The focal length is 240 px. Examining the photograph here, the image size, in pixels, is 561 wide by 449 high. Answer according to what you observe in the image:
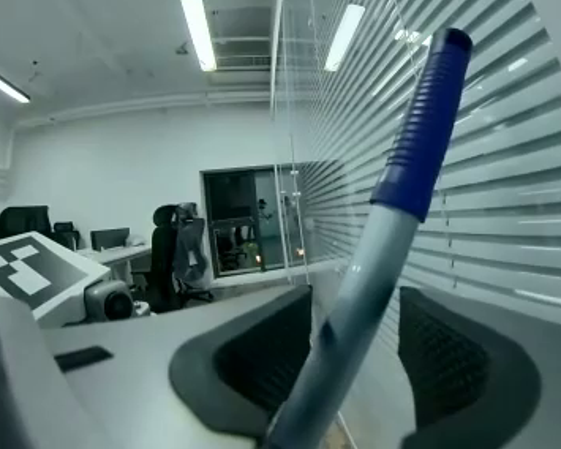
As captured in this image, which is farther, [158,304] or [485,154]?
[158,304]

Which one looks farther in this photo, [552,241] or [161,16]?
[161,16]

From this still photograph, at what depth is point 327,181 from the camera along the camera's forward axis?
663 millimetres

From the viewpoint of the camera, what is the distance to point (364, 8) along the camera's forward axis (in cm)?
28.6

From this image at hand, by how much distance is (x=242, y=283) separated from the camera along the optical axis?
158.37 inches

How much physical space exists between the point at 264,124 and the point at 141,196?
7.996 ft

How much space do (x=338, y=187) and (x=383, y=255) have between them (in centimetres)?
49.0

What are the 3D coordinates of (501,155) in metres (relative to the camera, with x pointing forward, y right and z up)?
(0.128, 0.171, 0.047)

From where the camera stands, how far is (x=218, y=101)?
377.1cm

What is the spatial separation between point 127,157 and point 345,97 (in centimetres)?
443.9

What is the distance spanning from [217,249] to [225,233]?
1.005ft

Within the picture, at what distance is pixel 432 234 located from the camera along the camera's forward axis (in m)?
0.237

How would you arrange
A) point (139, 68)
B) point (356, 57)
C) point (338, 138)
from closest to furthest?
point (356, 57), point (338, 138), point (139, 68)

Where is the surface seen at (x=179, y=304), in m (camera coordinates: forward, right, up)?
(2.053, -0.857, -0.676)

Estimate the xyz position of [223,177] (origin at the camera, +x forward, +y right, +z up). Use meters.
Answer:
(4.287, -1.028, 0.799)

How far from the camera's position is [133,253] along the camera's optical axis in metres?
2.936

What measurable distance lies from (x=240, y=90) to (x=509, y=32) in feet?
14.103

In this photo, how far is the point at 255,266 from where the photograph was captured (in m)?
4.528

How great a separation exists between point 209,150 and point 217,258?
6.091ft

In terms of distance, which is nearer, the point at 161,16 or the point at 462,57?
the point at 462,57

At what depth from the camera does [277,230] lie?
178.81 inches

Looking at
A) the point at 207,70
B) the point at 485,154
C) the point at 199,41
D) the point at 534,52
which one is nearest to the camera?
the point at 534,52

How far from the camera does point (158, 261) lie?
1959 mm
